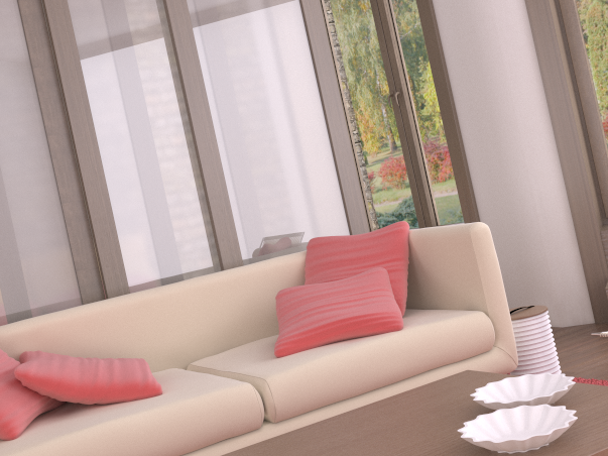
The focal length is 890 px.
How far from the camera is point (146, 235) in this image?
397cm

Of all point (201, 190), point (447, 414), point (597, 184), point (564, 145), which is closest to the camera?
point (447, 414)

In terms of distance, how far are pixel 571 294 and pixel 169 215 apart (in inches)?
89.5

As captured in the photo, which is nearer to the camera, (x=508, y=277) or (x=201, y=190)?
(x=201, y=190)

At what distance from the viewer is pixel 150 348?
3628mm

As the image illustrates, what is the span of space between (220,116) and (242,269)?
75cm

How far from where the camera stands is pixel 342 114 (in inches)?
174

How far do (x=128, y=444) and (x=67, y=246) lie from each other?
1.34 meters

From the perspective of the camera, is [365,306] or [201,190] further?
[201,190]

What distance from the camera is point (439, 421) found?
7.24 feet

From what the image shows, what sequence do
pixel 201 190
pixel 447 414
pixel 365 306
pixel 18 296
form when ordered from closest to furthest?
pixel 447 414 → pixel 365 306 → pixel 18 296 → pixel 201 190

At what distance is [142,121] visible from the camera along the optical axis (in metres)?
4.00

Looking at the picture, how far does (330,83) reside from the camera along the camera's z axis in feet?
14.4

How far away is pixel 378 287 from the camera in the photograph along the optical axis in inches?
140

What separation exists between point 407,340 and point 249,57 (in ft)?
5.49

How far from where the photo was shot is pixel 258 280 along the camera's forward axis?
3.87 metres

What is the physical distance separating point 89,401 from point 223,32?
1.92 meters

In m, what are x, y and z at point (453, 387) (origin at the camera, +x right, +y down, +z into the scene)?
(0.41, 0.44, 2.51)

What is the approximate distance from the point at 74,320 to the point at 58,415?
0.52 metres

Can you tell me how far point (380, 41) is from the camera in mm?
6405

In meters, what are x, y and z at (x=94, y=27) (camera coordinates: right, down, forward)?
(-0.93, -0.89, 3.92)

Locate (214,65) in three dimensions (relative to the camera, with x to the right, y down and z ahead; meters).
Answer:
(-0.42, -0.76, 4.13)
